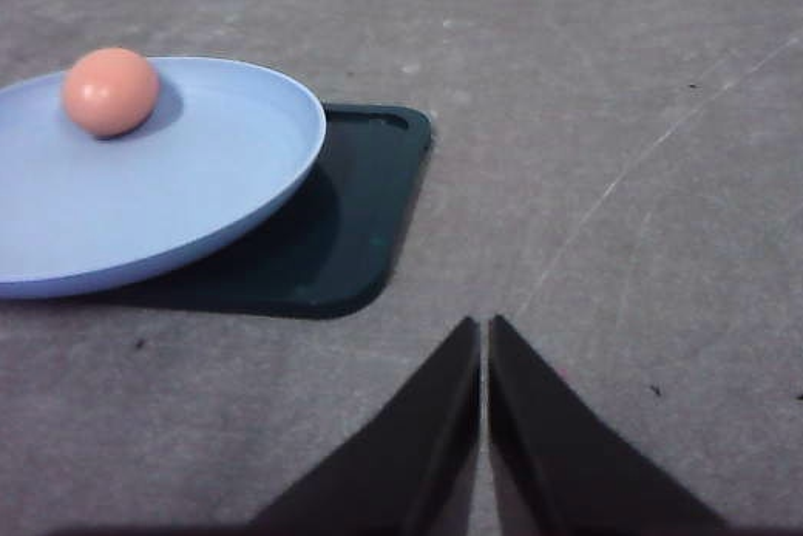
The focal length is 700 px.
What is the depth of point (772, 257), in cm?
31.7
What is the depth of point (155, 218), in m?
0.33
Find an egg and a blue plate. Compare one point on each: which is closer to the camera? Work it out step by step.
Egg: at (113, 85), depth ≈ 36.4 cm
Blue plate: at (82, 213), depth ≈ 32.7 cm
Compare the depths: 32.7 < 36.4
Closer: blue plate
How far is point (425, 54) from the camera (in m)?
0.49
